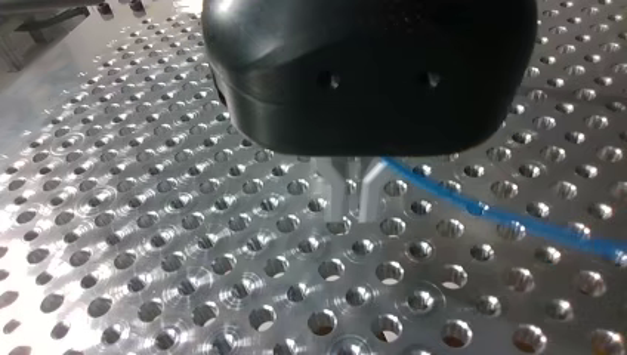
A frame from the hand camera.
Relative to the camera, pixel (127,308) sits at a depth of 6.2 in.
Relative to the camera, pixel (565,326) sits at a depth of 5.2 in.
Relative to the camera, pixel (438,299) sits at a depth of 5.6 in.
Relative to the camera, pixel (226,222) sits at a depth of 7.1 in.
